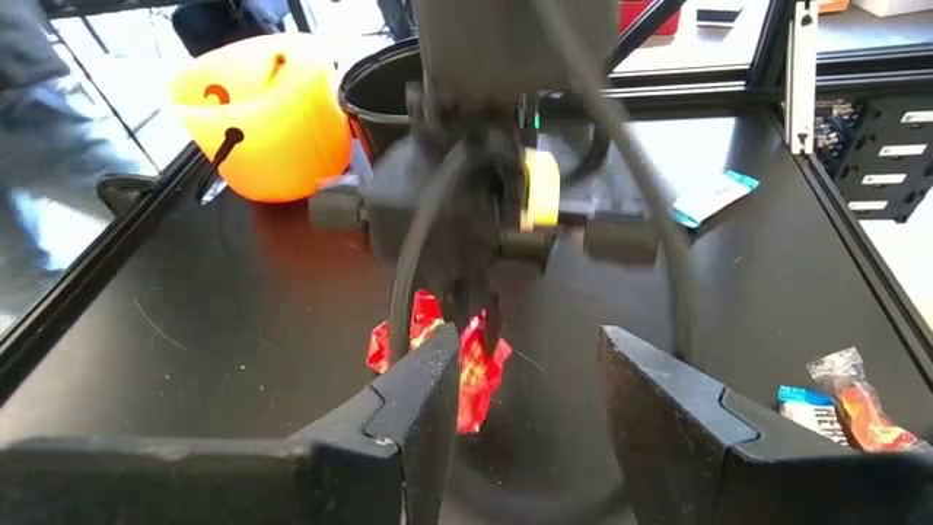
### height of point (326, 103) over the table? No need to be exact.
about 10 centimeters

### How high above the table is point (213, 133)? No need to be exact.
about 11 centimeters

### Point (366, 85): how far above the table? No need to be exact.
about 12 centimeters

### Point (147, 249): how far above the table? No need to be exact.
about 0 centimeters

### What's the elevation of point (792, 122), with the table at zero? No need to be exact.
about 2 centimeters

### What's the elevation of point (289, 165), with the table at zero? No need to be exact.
about 6 centimeters

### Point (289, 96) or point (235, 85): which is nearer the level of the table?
point (235, 85)

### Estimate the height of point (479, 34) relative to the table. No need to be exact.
about 25 centimeters

